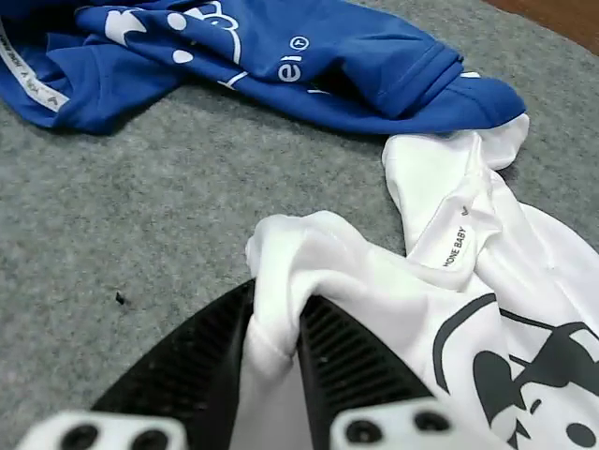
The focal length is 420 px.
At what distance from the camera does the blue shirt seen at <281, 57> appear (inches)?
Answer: 10.3in
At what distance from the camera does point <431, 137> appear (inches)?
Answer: 9.8in
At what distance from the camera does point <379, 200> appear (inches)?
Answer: 9.5in
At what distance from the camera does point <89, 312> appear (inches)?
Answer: 7.7in
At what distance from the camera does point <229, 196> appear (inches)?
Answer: 9.3in
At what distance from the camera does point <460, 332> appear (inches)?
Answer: 7.1in
